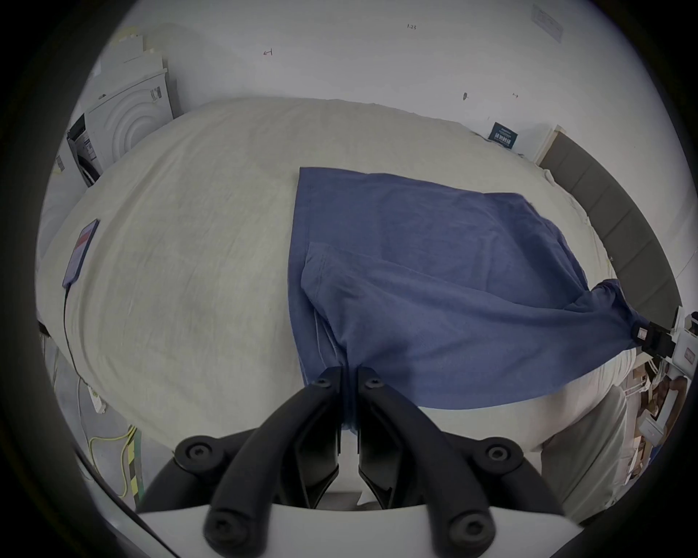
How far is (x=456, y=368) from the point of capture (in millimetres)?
162

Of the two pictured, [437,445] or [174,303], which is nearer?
[437,445]

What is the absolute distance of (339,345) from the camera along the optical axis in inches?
5.66

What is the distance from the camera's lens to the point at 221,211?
0.24m

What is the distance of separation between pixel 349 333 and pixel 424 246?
152mm

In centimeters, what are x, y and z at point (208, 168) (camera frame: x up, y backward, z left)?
(20.8, -28.8, 26.4)

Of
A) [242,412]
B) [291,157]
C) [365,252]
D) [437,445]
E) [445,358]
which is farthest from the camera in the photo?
[291,157]

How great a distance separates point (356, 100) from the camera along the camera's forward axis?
0.76 meters

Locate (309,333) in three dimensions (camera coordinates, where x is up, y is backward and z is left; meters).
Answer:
(-0.043, -0.157, 0.032)

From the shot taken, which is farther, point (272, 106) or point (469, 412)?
point (272, 106)

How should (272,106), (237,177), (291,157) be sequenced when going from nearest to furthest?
(237,177) < (291,157) < (272,106)

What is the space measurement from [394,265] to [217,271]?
0.19 m

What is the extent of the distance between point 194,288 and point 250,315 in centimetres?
7.7

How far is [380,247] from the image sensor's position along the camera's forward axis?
22.5cm

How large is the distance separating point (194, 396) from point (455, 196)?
444mm

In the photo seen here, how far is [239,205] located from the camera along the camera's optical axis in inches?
9.67

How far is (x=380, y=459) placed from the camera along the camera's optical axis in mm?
64

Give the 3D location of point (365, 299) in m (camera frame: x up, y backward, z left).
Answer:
(-0.016, -0.168, -0.013)

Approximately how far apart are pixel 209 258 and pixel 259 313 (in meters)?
0.10

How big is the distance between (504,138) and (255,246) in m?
1.37

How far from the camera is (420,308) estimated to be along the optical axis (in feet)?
0.59

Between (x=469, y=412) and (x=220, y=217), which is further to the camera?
(x=220, y=217)

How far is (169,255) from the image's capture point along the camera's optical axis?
194mm
